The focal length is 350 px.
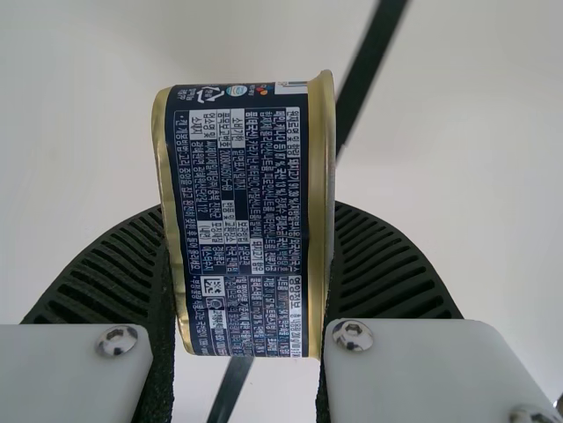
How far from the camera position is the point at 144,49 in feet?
0.71

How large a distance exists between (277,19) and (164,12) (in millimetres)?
70

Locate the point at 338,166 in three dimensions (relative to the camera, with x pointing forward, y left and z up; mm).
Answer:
(249, -40, 32)

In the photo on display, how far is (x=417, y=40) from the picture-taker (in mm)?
229

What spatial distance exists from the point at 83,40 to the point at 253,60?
0.11m

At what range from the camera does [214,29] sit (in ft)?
0.71

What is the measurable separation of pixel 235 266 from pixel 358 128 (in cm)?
17.7

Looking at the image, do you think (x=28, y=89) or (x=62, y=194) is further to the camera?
(x=62, y=194)

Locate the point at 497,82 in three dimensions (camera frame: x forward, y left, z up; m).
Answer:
(0.241, -0.152, 0.091)

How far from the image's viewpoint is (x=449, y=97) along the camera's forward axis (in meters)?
0.24

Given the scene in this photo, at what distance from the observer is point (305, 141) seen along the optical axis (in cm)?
8.5

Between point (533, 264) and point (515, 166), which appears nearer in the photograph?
point (515, 166)

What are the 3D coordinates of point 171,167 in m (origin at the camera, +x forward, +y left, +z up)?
(0.088, 0.028, 0.011)

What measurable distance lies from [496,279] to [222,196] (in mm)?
288

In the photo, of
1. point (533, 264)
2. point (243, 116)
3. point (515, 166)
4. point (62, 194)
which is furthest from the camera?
point (533, 264)

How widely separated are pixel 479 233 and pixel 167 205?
0.27 metres

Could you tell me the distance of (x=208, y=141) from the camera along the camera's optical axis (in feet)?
0.28

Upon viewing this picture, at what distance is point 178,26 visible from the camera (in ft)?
0.70

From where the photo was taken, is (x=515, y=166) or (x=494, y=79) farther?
(x=515, y=166)

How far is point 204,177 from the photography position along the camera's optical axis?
3.48 inches

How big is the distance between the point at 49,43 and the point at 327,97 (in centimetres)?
21.3

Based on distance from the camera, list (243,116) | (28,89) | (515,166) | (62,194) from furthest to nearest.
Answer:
(515,166) > (62,194) > (28,89) > (243,116)

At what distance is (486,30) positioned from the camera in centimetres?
23.0
